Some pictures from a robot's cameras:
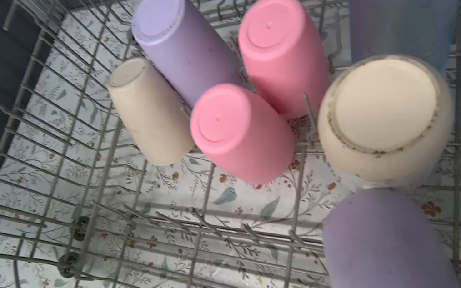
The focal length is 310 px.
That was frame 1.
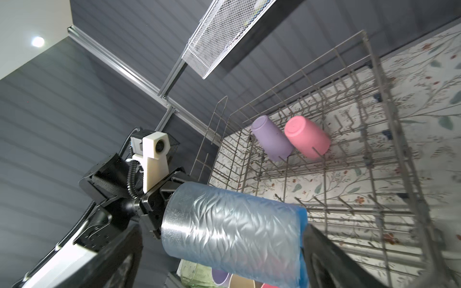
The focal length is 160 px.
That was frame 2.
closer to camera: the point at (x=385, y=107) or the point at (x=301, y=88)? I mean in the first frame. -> the point at (x=385, y=107)
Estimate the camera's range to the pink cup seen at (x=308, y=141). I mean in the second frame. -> 39.3 cm
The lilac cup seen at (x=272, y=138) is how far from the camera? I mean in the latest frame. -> 47.6 cm
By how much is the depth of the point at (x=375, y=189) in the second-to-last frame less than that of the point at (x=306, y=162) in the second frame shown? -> 25.8 cm
